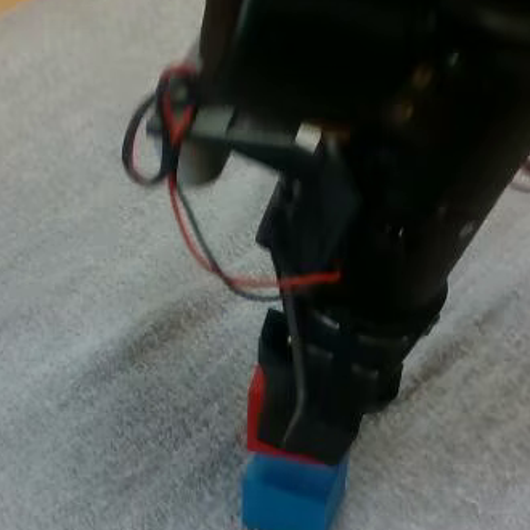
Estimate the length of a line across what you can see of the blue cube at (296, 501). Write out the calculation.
Real span ≈ 4.2 cm
Endpoints: (242, 499), (340, 503)
Span in pixels = √((340 − 242)² + (503 − 499)²) = 98 px
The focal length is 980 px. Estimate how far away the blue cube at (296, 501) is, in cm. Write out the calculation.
Distance from the camera = focal length × real span ÷ span in pixels = 980 × 4.2 ÷ 98 = 42.0 cm
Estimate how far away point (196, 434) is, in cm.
46.4
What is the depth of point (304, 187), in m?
0.294
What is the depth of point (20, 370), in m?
0.485
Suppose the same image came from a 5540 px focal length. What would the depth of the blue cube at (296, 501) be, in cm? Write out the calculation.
Distance from the camera = focal length × real span ÷ span in pixels = 5540 × 4.2 ÷ 98 = 237.4 cm
